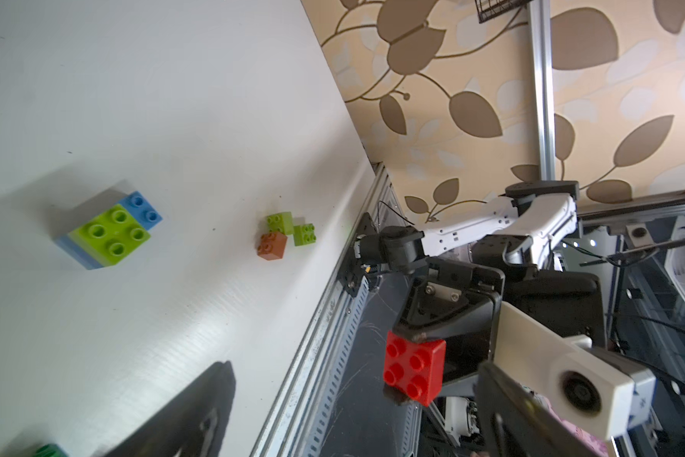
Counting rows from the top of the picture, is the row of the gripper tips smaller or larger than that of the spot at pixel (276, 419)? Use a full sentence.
The row number is smaller for the gripper tips.
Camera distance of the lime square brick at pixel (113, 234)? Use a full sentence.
Relative to the camera, the lime square brick at pixel (113, 234) sits at a depth of 18.7 centimetres.
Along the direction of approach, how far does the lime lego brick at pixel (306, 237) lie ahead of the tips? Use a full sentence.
The gripper's remaining advance to be level with the lime lego brick at pixel (306, 237) is 30.3 centimetres.
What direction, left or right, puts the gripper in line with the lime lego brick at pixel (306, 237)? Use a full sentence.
With the gripper as reference, the lime lego brick at pixel (306, 237) sits to the left.
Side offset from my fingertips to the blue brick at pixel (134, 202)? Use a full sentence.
Centering the tool tip on the blue brick at pixel (134, 202) calls for a sideways translation of 19.6 centimetres to the left.
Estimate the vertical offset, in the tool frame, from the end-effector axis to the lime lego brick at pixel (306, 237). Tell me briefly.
Move the gripper 11.0 centimetres down.
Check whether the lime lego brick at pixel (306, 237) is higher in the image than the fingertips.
Yes.
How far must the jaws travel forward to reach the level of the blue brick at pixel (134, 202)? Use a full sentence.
The approach-axis offset between the TCP and the blue brick at pixel (134, 202) is 15.2 centimetres.
